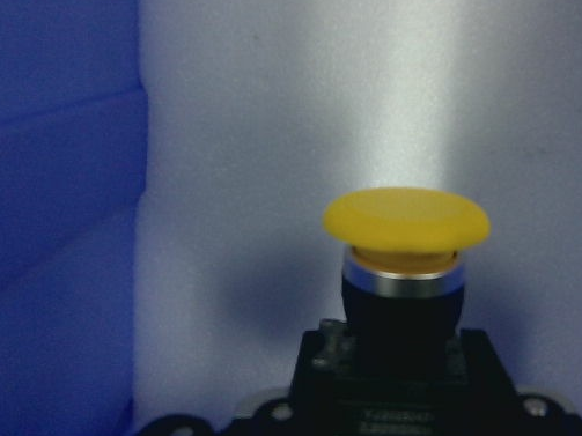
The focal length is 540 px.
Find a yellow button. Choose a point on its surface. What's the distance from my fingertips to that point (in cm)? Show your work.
Where the fingertips would meet: at (393, 363), depth ≈ 16.0 cm
Yellow button: at (381, 219), depth ≈ 13.8 cm
Ahead = object depth - fingertip depth = 13.8 - 16.0 = -2.2 cm
Right of the fingertips ≈ -0.5 cm
Down from the fingertips ≈ -4.5 cm
Total distance = √(ahead² + right² + down²) = √((-2.2)² + (-0.5)² + (-4.5)²) = 5.0 cm
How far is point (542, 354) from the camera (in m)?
0.19
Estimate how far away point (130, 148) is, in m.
0.16
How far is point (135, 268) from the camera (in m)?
0.18
